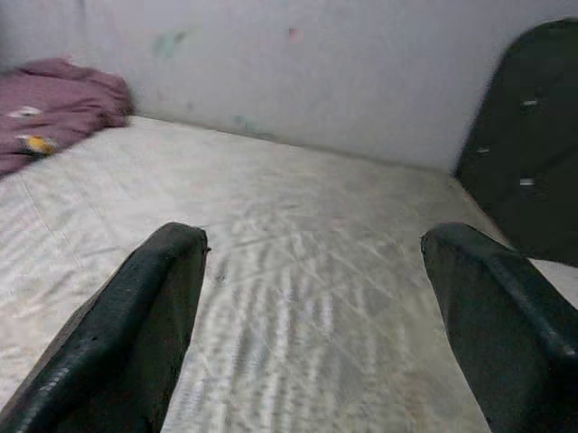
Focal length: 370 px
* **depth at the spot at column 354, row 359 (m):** 0.569
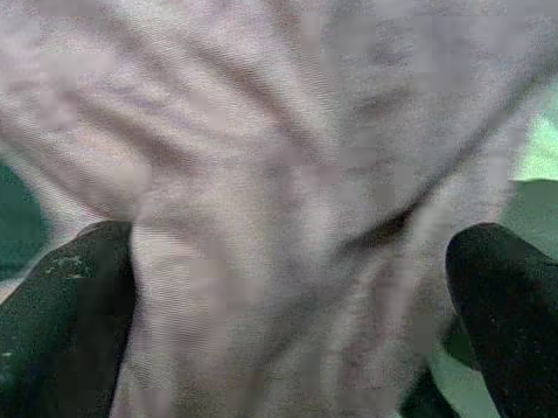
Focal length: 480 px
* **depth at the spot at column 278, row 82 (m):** 0.088
